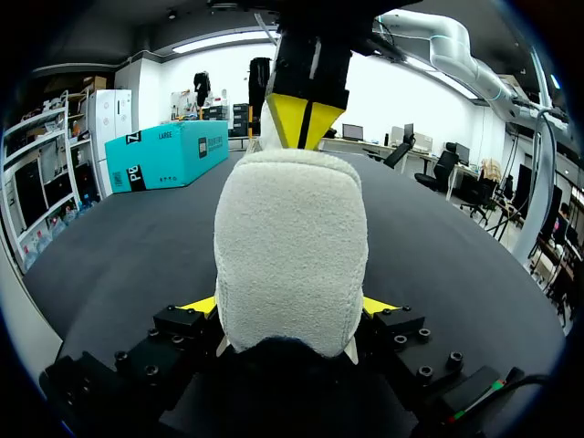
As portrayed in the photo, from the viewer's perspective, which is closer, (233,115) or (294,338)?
(294,338)

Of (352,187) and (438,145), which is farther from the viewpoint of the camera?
(438,145)

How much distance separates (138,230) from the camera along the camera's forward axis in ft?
0.749

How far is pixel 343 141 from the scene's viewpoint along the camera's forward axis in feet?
8.379

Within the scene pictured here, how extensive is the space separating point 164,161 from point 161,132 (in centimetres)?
6.9

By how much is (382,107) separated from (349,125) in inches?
32.26

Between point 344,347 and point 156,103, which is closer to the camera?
point 344,347

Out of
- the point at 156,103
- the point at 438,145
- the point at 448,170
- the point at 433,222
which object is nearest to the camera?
the point at 433,222

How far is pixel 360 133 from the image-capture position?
2714 millimetres

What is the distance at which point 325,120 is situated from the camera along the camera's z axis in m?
0.098

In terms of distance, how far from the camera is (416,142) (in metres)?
2.890

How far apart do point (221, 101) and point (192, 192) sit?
3154mm

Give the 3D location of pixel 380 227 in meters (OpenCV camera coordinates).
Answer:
(0.131, 0.006, 0.260)

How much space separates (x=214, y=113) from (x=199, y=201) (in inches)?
107.81

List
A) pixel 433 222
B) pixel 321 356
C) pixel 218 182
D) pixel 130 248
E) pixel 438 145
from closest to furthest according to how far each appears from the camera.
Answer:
pixel 321 356 < pixel 130 248 < pixel 433 222 < pixel 218 182 < pixel 438 145

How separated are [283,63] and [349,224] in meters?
0.091

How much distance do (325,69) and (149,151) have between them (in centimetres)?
45.1

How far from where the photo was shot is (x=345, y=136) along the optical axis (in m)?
2.715

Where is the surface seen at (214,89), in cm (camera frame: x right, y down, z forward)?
(-128.5, -228.1, 251.9)

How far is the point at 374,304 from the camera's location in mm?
85

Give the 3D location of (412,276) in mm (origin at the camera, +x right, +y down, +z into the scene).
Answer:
(130, 56, 169)

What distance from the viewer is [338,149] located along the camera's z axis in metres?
2.908

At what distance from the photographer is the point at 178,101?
2.548 meters
